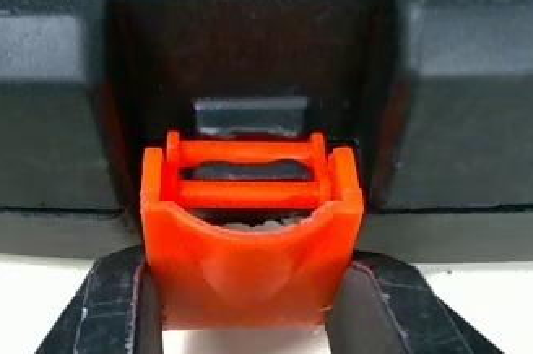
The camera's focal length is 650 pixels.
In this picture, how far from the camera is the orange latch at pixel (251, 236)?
About 0.087 m.
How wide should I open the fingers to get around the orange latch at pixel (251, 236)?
The orange latch at pixel (251, 236): about 0.030 m.
